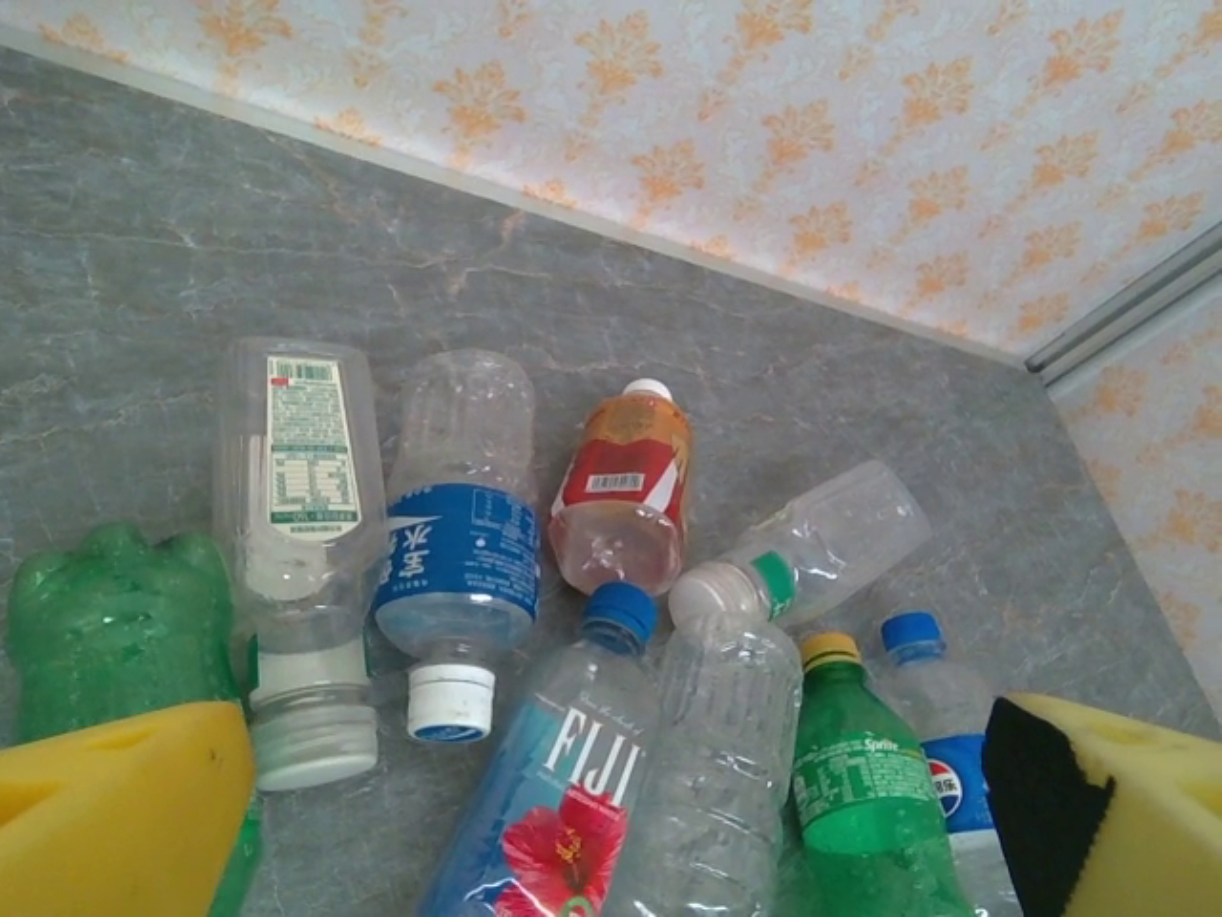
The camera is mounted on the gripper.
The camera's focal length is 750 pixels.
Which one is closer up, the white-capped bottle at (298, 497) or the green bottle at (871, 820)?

Looks like the white-capped bottle.

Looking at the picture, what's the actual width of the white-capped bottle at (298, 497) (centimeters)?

Around 5cm, I'd say.

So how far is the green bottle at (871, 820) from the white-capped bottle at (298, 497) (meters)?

About 0.26m, straight-line.

